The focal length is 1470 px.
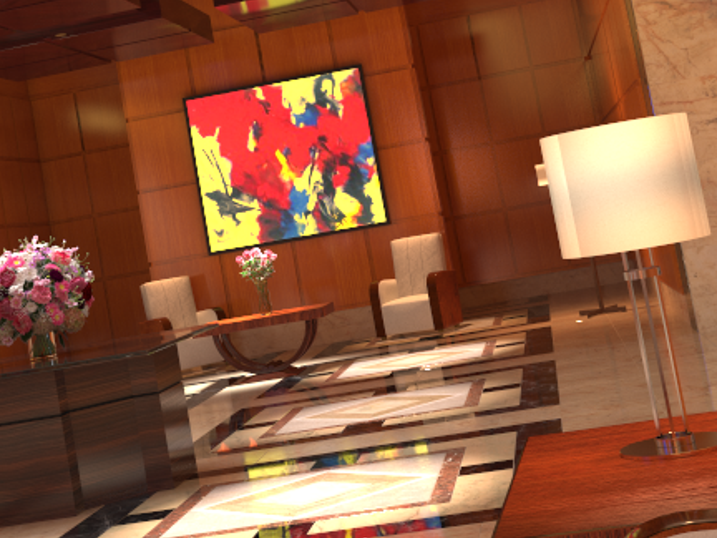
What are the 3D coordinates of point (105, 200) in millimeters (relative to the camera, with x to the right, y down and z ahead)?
(-3171, -853, 18333)

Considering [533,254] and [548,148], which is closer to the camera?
[548,148]

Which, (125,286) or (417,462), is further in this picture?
(125,286)

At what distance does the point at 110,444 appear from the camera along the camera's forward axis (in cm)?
757

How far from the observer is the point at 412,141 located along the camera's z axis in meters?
15.7

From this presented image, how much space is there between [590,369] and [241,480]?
3.03 m

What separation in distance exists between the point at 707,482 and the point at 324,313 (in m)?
9.86

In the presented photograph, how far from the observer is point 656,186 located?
10.7 feet

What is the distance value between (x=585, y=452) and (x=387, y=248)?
12.2 m

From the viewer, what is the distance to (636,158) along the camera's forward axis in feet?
10.7

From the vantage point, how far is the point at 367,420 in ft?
29.7

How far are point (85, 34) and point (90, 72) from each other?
17.8 feet

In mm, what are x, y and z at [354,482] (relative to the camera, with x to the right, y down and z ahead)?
(-25, 970, 6964)

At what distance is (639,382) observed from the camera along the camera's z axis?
8.71 meters

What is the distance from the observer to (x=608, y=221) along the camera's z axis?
3.27 meters

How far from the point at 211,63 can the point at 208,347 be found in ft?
10.2

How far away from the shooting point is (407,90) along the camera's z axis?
51.3 feet

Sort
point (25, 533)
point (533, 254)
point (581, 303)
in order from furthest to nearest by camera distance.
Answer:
point (533, 254) > point (581, 303) > point (25, 533)

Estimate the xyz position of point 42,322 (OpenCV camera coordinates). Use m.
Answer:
(-1.67, 0.29, 7.77)

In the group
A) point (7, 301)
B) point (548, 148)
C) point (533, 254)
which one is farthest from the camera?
point (533, 254)

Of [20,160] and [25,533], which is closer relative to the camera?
[25,533]

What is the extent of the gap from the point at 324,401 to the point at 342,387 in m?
0.68

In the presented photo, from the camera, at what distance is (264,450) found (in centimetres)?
851
